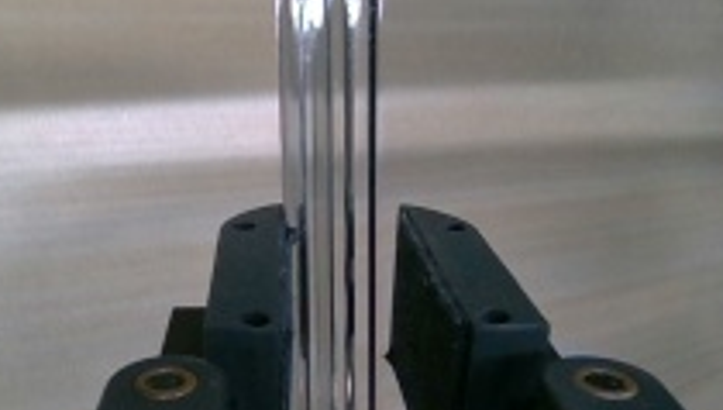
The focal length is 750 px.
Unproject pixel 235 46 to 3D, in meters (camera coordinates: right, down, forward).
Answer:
(-0.030, -0.037, 0.176)

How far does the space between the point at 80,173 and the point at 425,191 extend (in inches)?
3.56

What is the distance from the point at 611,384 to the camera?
7.7 centimetres

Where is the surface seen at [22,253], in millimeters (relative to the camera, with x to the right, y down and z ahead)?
(-63, 9, 133)

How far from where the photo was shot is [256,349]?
0.077 metres

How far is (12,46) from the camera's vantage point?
5.72 inches

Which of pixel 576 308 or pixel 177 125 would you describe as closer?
pixel 177 125

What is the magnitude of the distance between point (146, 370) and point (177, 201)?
85 millimetres

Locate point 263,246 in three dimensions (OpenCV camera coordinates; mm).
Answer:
(-13, 5, 97)

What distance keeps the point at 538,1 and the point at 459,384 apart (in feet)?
0.636

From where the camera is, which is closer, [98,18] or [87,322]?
[87,322]

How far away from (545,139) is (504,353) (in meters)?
0.163

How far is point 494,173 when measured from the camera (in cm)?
21.7

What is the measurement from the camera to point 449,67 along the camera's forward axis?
0.714ft

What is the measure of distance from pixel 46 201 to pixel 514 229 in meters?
0.129

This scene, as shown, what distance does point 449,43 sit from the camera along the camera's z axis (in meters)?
0.220

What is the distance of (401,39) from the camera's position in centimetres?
21.0

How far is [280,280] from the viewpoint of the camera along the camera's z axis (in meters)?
0.089

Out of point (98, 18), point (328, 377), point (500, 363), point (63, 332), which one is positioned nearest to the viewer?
point (500, 363)

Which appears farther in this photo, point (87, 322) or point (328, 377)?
point (87, 322)

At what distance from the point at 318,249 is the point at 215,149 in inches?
2.68

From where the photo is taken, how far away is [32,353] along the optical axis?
5.01 inches

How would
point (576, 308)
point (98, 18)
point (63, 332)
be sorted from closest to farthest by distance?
point (63, 332)
point (98, 18)
point (576, 308)
